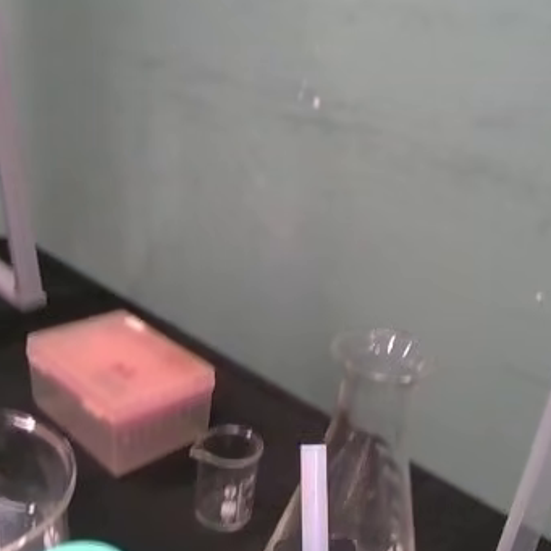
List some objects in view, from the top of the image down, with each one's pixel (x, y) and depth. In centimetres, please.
pink plastic box: [130, 396]; 40.5 cm
small glass beaker: [227, 458]; 39.2 cm

